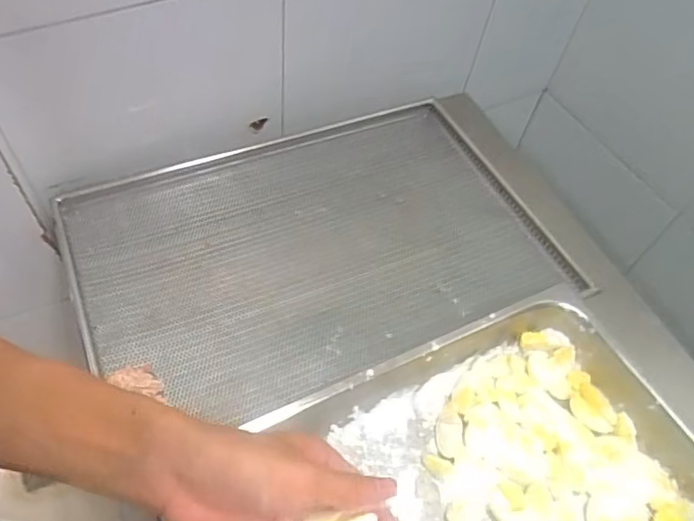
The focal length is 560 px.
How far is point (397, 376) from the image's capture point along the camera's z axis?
2.013 feet

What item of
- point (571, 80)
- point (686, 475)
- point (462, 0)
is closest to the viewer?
point (686, 475)

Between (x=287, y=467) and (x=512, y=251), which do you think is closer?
(x=287, y=467)

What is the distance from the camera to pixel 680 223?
1151 millimetres

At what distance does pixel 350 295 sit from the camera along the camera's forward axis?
2.440 feet

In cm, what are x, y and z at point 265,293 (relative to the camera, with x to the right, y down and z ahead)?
(-10.8, 4.4, 73.1)

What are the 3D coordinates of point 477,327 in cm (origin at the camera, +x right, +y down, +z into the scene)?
(15.0, 7.7, 65.6)

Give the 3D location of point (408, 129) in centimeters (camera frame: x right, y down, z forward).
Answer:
(9.8, -20.9, 90.3)

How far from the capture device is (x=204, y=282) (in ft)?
2.403

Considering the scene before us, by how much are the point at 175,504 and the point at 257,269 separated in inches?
17.87

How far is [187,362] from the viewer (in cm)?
66.5

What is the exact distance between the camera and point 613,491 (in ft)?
2.020

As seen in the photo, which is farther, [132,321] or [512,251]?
[512,251]

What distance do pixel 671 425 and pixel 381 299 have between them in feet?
1.166

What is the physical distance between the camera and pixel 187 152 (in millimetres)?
952

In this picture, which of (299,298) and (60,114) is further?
(60,114)

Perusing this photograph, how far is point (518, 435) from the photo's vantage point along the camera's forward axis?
2.082 ft

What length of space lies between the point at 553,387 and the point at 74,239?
0.644 meters

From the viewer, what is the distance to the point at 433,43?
3.633 feet

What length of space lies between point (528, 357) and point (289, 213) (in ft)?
1.227

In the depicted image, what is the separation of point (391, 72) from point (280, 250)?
0.574 metres

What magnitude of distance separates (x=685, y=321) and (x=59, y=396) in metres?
1.126

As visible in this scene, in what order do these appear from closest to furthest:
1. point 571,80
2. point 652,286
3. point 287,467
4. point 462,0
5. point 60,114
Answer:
point 287,467, point 60,114, point 462,0, point 652,286, point 571,80
